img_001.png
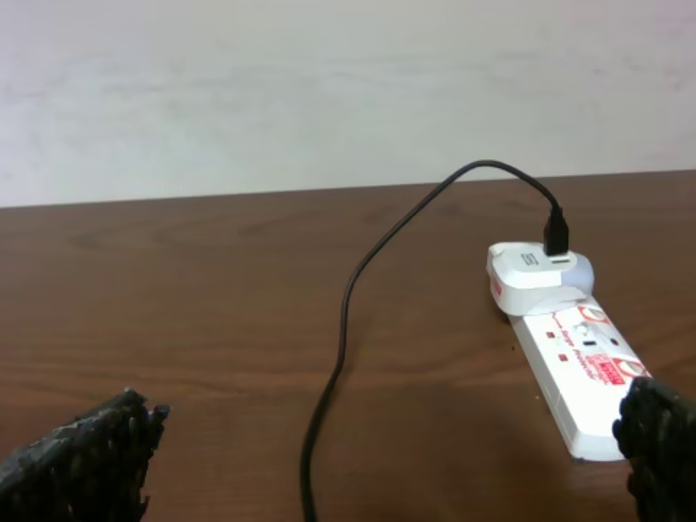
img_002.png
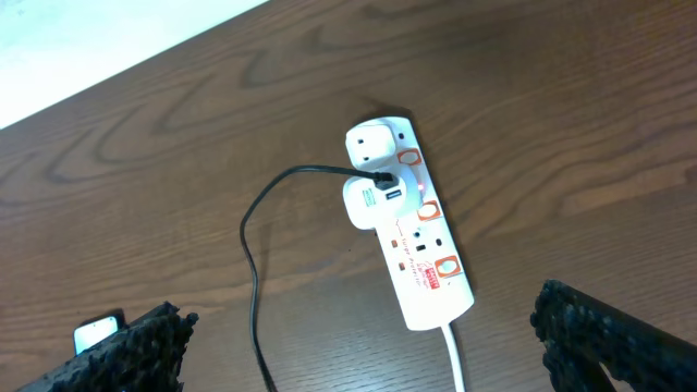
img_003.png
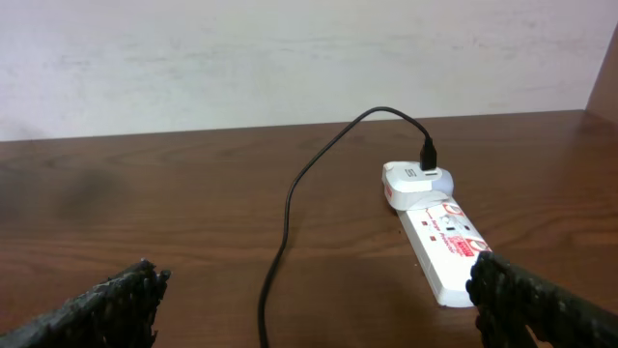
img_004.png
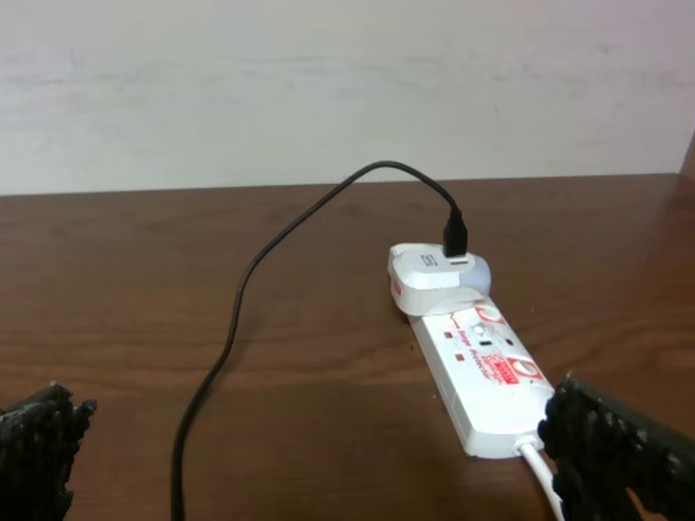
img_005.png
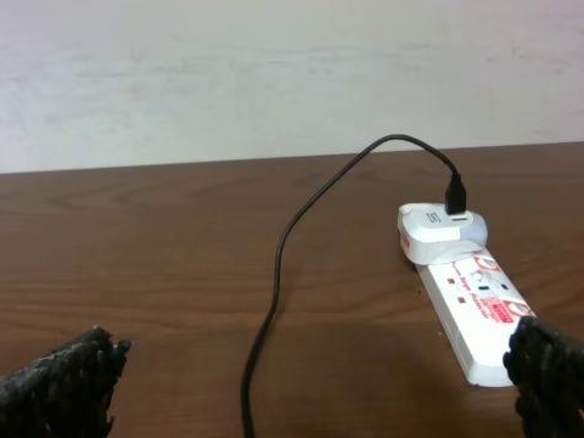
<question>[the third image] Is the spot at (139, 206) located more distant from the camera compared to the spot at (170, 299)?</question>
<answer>yes</answer>
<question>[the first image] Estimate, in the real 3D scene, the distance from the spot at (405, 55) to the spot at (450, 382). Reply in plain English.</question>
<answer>38.3 cm</answer>
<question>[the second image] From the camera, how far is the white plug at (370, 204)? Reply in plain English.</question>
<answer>The white plug at (370, 204) sits about 31.4 cm away.</answer>
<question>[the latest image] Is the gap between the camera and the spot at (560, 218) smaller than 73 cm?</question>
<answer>yes</answer>
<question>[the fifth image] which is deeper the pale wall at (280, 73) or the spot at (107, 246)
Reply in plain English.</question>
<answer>The pale wall at (280, 73), it's more distant.</answer>
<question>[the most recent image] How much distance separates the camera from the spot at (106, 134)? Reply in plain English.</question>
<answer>59.5 cm.</answer>
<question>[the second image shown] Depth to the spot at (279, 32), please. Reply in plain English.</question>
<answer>Maybe 43.2 cm.</answer>
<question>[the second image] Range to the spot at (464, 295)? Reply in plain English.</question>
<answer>Approximately 32.0 cm.</answer>
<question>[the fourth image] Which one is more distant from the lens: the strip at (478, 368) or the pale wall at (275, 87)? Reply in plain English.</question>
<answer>That's the pale wall.</answer>
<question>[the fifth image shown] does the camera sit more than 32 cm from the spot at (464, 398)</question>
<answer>no</answer>
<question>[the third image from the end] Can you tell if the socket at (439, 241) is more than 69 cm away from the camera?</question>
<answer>no</answer>
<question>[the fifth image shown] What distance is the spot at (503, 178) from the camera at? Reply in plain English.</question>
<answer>Its depth is about 51.6 cm.</answer>
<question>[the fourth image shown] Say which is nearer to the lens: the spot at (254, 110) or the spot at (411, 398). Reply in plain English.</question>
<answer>The spot at (411, 398) is the nearer one.</answer>
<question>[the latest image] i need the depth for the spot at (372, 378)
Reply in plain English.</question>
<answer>The depth is 27.2 cm.</answer>
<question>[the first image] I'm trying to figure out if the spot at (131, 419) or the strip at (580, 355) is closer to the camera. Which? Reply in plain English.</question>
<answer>The spot at (131, 419), I think.</answer>
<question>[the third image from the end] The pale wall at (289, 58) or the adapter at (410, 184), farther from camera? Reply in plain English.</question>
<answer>The pale wall is more distant.</answer>
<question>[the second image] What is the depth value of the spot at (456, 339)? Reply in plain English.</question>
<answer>33.3 cm from the camera.</answer>
